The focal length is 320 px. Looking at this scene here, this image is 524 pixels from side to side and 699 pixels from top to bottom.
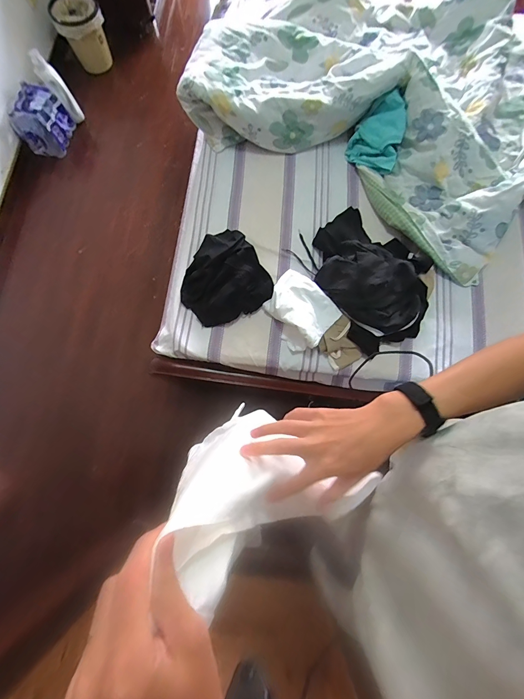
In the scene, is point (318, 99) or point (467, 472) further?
point (318, 99)

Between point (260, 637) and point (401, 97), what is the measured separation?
6.402 feet

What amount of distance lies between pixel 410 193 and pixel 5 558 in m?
2.242

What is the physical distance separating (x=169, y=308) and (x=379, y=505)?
0.937 metres

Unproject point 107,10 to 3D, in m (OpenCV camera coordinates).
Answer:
(-0.820, -1.805, 1.730)

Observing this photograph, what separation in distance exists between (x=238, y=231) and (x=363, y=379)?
690mm

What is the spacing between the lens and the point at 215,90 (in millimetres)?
1138

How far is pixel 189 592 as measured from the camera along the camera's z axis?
0.756ft

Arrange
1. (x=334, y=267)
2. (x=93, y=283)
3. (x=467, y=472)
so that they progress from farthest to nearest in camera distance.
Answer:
(x=93, y=283)
(x=334, y=267)
(x=467, y=472)

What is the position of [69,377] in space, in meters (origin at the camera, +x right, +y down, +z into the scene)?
(-0.980, 0.143, 1.655)

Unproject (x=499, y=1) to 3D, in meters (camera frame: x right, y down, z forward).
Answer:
(0.965, -1.415, 1.321)

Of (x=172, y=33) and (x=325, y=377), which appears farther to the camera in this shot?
(x=172, y=33)

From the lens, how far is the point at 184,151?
1.736 metres

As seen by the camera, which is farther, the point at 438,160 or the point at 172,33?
the point at 172,33

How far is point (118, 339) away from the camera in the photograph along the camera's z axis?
1698 millimetres

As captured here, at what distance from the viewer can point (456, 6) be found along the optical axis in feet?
4.482

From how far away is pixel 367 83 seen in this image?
1101 millimetres

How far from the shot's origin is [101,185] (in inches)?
75.78

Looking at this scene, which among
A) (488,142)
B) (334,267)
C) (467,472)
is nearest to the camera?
(467,472)

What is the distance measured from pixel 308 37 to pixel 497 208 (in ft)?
3.201

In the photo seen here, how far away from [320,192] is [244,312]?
56.5cm

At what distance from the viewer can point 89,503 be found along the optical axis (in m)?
1.596

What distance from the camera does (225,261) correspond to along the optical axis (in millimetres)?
1102
